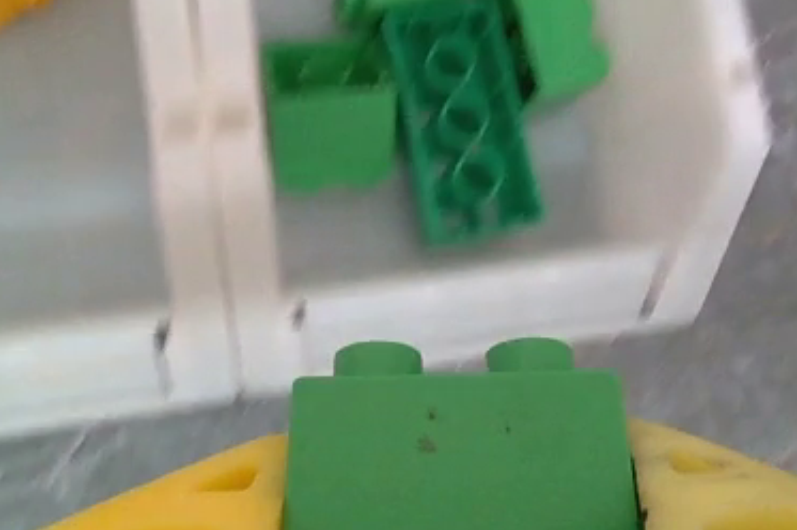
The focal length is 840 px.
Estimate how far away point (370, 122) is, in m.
0.217
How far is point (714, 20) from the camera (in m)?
0.190
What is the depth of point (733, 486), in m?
0.075
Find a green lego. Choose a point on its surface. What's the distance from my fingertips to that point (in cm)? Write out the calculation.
Where the fingertips would meet: pixel (472, 475), depth ≈ 9.4 cm
Green lego: pixel (460, 505), depth ≈ 7.3 cm
Ahead = object depth - fingertip depth = 7.3 - 9.4 = -2.1 cm
Right of the fingertips ≈ -0.1 cm
Down from the fingertips ≈ -0.5 cm
Straight-line distance = √(ahead² + right² + down²) = √((-2.1)² + (-0.1)² + (-0.5)²) = 2.2 cm
